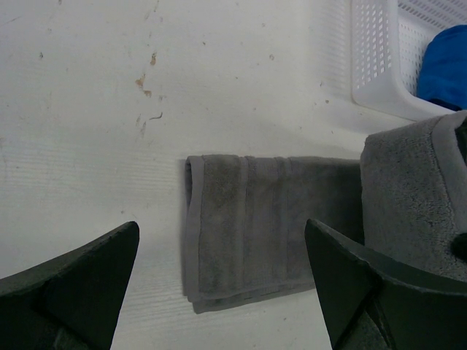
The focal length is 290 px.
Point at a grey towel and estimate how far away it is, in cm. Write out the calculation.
Pixel: (252, 204)
Opposite edges: (272, 158), (272, 296)
Size in the image = 296 - 158 = 138 px
True size ≈ 17.5 cm
Depth = focal length × true size / size in the image = 290 × 17.5 / 138 = 36.8 cm
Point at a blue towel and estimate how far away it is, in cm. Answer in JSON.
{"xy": [443, 74], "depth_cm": 47.5}
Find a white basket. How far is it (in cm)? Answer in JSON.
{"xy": [392, 32], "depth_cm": 35.1}
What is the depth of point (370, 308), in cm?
8.0
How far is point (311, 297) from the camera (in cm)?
38.4
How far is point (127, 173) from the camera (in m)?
0.297
